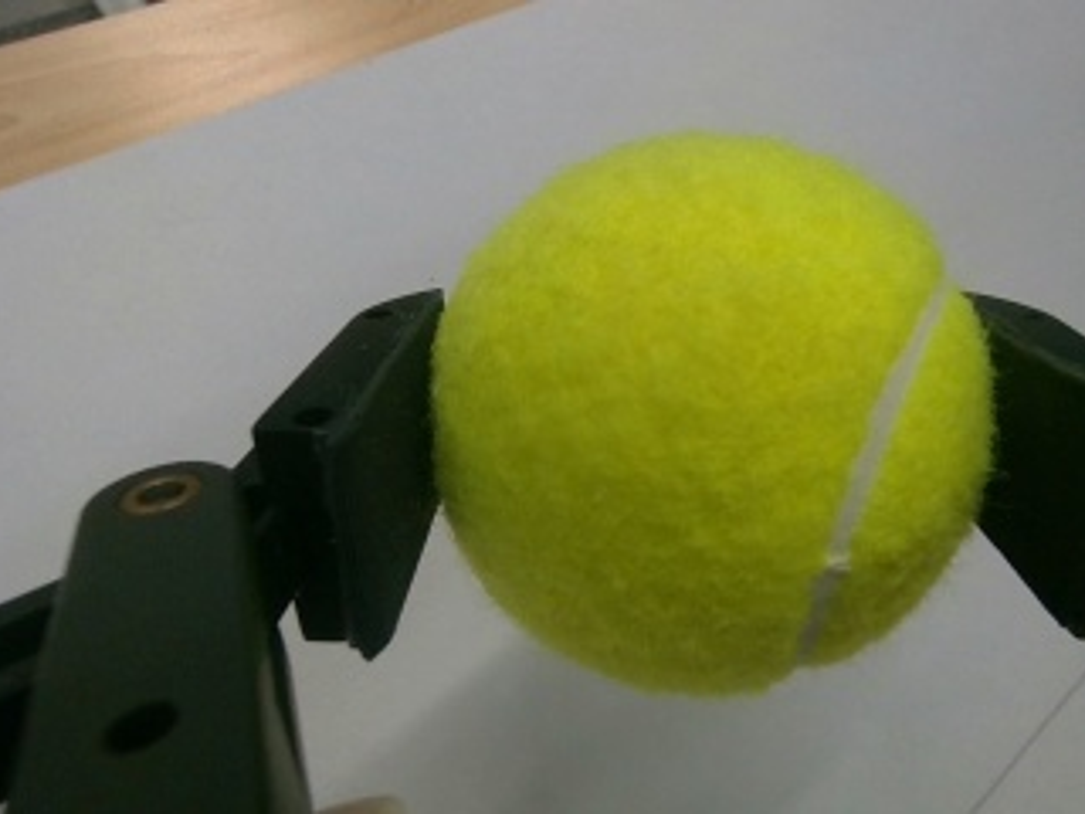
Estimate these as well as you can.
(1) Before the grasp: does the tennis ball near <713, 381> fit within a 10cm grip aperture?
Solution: yep
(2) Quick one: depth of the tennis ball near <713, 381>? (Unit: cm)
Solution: 7.3cm
